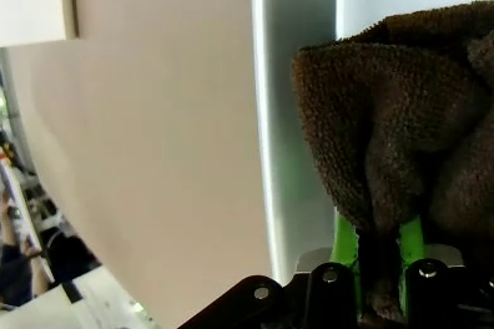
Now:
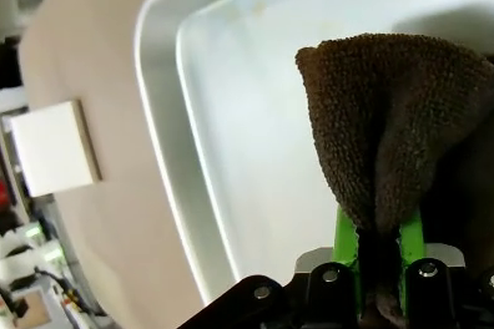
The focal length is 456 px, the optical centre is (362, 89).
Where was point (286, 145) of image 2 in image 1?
out of view
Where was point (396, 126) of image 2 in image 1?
moved
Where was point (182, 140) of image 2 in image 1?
[308, 5]
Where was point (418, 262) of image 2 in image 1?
on the gripper
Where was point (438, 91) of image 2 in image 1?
moved
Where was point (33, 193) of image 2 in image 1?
out of view
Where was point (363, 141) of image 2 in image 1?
moved
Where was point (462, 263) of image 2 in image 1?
on the gripper
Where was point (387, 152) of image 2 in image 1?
moved
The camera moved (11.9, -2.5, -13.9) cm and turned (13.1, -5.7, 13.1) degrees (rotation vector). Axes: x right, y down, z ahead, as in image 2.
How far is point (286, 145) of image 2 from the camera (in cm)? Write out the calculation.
Same point in image 1: out of view, so can't triangulate
Depth by eye ≈ 24.2 cm
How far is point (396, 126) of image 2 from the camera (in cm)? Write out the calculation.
Same point in image 1: it moved, so can't triangulate
Depth by eye ≈ 12.1 cm
